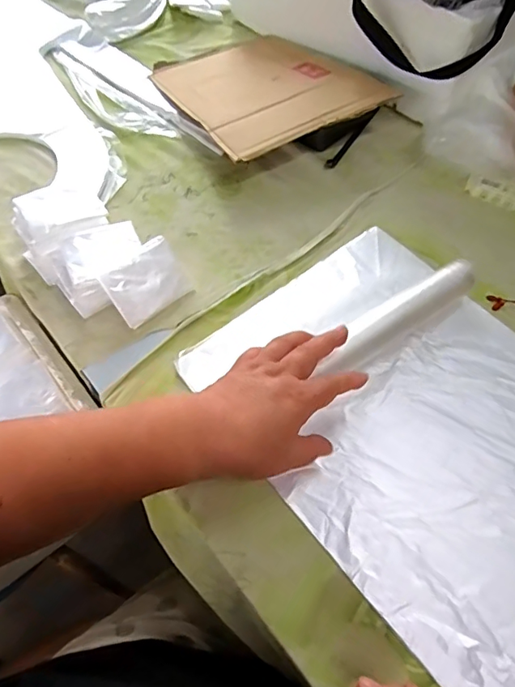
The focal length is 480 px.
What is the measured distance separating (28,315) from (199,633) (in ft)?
1.350

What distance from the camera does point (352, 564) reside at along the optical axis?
1.305ft

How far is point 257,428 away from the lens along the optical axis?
350 mm

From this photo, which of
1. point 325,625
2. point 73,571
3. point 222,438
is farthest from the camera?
point 73,571

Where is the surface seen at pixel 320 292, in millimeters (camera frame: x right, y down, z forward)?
(71, -58, 543)

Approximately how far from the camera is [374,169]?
655mm

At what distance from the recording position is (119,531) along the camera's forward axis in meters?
0.962

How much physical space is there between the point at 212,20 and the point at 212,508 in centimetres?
87.0

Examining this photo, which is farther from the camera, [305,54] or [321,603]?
[305,54]

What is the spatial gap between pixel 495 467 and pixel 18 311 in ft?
1.856

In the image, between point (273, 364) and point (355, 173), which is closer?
point (273, 364)

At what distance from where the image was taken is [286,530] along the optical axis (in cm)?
41.3

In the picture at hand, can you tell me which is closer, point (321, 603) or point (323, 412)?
point (321, 603)

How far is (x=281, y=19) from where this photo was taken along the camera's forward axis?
89.0 cm

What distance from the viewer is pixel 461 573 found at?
1.301ft

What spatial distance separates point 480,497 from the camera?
1.400 ft

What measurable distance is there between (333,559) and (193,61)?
76.6 centimetres

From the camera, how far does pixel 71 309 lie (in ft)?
1.755

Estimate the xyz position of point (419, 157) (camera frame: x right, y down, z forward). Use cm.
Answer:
(22.6, -25.9, 66.9)

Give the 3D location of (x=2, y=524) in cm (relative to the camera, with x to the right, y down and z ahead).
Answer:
(-15.6, 11.1, 29.4)

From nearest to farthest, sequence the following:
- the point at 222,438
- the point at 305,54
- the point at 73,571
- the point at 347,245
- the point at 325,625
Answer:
1. the point at 222,438
2. the point at 325,625
3. the point at 347,245
4. the point at 73,571
5. the point at 305,54

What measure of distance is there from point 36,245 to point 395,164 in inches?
18.65

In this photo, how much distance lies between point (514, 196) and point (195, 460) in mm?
527
